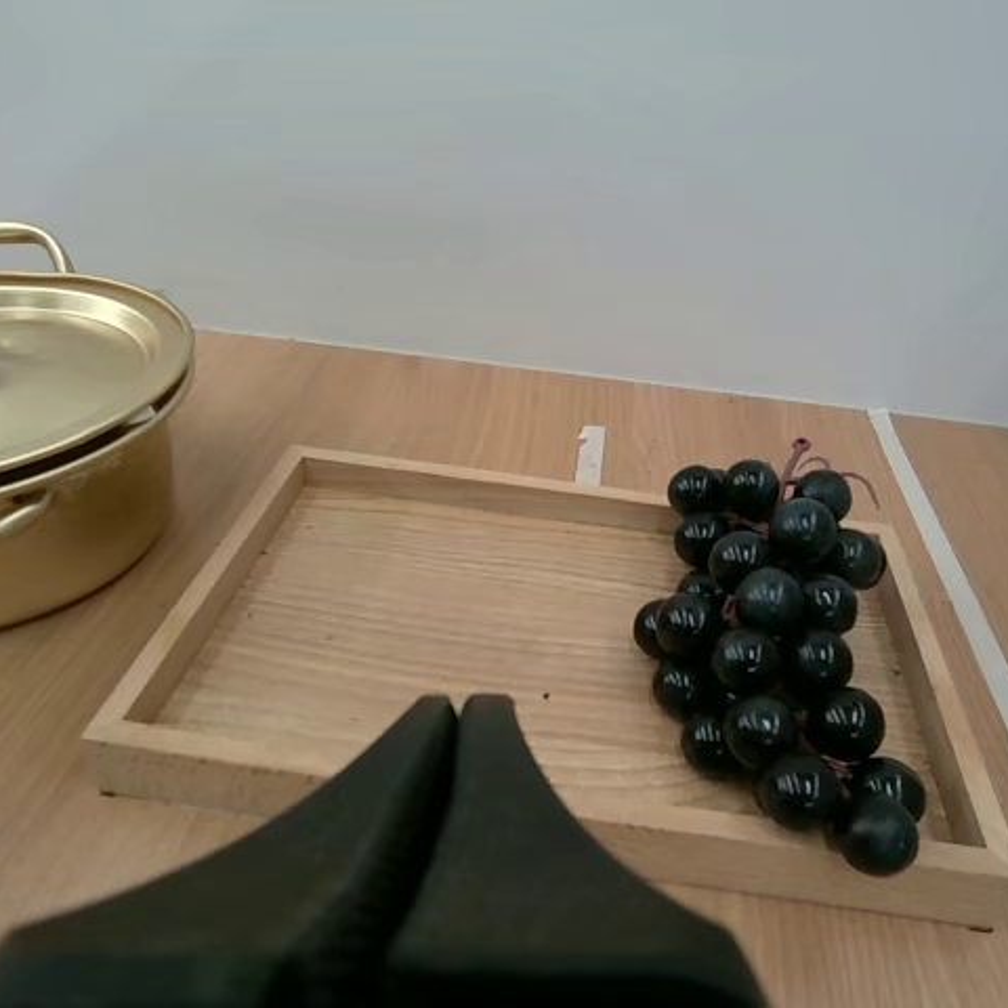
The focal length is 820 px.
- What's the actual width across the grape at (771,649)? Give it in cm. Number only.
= 2
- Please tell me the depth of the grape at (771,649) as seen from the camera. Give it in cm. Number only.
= 24
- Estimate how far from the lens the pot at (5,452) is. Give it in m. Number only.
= 0.25
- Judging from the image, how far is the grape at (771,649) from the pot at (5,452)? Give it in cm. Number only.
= 24
